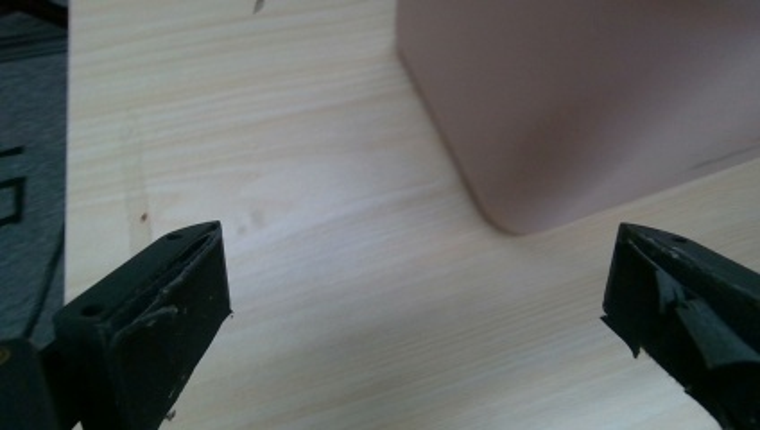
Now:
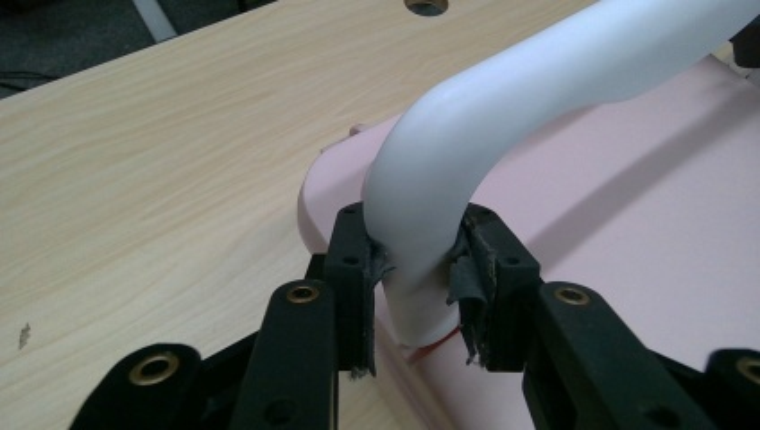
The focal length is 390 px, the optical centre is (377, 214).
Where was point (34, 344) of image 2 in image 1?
[270, 9]
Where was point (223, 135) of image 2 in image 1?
out of view
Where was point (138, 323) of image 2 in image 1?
[372, 16]
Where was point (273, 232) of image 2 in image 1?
out of view
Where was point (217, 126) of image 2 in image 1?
out of view
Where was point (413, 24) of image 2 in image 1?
out of view
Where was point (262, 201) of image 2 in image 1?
out of view
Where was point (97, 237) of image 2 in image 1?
out of view
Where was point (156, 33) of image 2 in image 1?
out of view
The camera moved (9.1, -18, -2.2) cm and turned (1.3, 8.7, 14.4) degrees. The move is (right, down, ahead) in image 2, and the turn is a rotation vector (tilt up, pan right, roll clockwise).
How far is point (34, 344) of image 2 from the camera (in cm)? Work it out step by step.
Same point in image 1: (270, 9)
Lens distortion: small
Without the rotation = (270, 9) rotated by (-1.3, -8.7, -14.4) degrees = (155, 49)
Shift in y = 49 − 344 = -295 px
Pixels from centre = 49 − 214 = -165 px
Depth = (focal length × move down − pixels from centre × move ahead) ÷ shift = (390 × (-18) − (-165) × (-2.2)) ÷ (-295) = (-7020 − 363) ÷ (-295) = -7383 ÷ (-295) = 25.0 cm
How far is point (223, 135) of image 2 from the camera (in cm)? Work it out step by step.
Same point in image 1: out of view, so can't triangulate
Estimated depth ≈ 33.1 cm
